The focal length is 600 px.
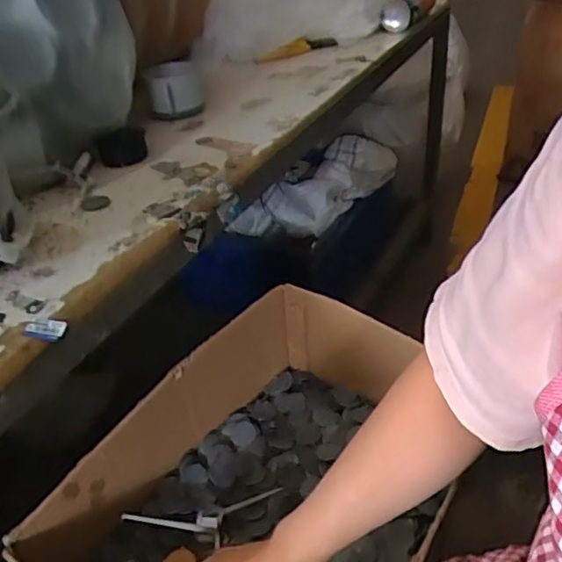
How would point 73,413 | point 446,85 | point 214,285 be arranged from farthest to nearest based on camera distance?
point 446,85 → point 214,285 → point 73,413

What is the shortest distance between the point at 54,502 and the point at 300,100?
67.1cm

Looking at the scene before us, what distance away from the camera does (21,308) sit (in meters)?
0.539

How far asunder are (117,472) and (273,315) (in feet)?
0.881

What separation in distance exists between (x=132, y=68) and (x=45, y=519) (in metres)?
0.586

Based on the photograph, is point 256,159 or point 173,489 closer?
point 173,489

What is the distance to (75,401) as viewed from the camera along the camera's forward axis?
3.688ft

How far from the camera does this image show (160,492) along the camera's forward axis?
0.683m

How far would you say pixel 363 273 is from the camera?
5.147 ft

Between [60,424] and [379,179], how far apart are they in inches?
37.15

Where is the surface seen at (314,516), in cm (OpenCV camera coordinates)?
(2.6, 18.3, 46.7)

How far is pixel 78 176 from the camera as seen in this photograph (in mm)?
749

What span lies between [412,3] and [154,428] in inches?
39.78

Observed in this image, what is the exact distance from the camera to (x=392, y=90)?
144.5 cm

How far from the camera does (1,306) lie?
54.6 cm

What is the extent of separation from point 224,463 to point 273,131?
44.7 cm

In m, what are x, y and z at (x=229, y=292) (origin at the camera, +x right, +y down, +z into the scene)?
(-0.118, 0.027, 1.385)

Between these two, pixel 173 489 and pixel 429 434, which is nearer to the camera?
pixel 429 434

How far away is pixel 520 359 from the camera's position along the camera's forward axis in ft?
0.888

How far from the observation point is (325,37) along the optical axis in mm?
1232

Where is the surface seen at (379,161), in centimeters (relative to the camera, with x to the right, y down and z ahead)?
(25.0, -30.3, 151.9)

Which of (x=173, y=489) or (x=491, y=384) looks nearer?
(x=491, y=384)

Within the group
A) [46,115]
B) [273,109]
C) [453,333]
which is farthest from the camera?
[273,109]
